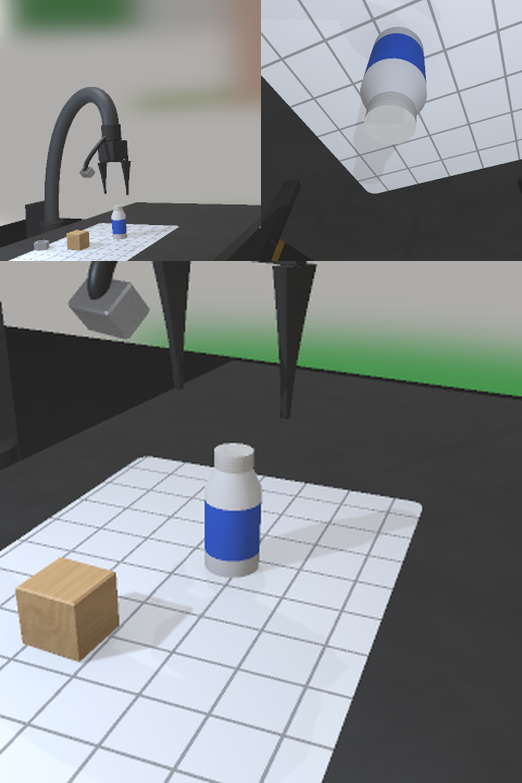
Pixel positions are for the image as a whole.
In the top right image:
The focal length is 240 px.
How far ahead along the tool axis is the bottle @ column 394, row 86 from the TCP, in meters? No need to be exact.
0.05

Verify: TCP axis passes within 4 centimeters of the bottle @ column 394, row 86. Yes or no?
Yes.

